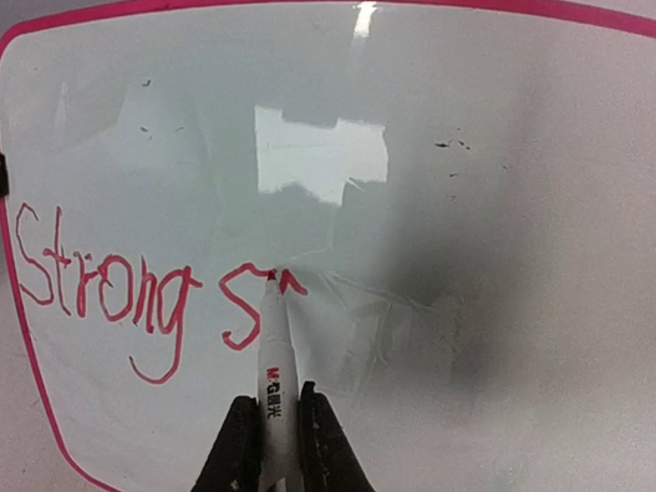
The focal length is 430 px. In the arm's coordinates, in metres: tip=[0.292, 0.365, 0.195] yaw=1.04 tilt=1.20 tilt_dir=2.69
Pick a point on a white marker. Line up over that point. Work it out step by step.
White marker: pixel (279, 395)
Going straight down, the gripper lands at: (343, 473)
Gap right in the image ≈ 0.000 m
Gap up in the image ≈ 0.001 m
Image right, in the arm's axes = (cos(yaw), sin(yaw)) = (cos(1.04), sin(1.04)) = (0.506, 0.862)
Image up, in the arm's axes = (-sin(yaw), cos(yaw)) = (-0.862, 0.506)
Move = gap right × image right + gap up × image up = 0.000 × (0.506, 0.862) + 0.001 × (-0.862, 0.506) = (-0.001, 0.001) m
Target = tip + move = (0.292, 0.365) + (-0.001, 0.001) = (0.291, 0.366) m
Length of the move = √((-0.001)² + 0.001²) = 0.001 m
Lined up to begin with (within 0.02 m)? 0.001 < 0.02, so yes
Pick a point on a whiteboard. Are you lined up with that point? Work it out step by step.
Whiteboard: pixel (456, 160)
Going straight down, the gripper lands at: (343, 473)
Gap right in the image ≈ 0.056 m
Gap up in the image ≈ 0.068 m
Image right, in the arm's axes = (cos(yaw), sin(yaw)) = (cos(1.04), sin(1.04)) = (0.506, 0.862)
Image up, in the arm's axes = (-sin(yaw), cos(yaw)) = (-0.862, 0.506)
Move = gap right × image right + gap up × image up = 0.056 × (0.506, 0.862) + 0.068 × (-0.862, 0.506) = (-0.030, 0.083) m
Target = tip + move = (0.292, 0.365) + (-0.030, 0.083) = (0.262, 0.448) m
Length of the move = √((-0.030)² + 0.083²) = 0.088 m
Lined up (within 0.02 m)? 0.088 ≥ 0.02, so no
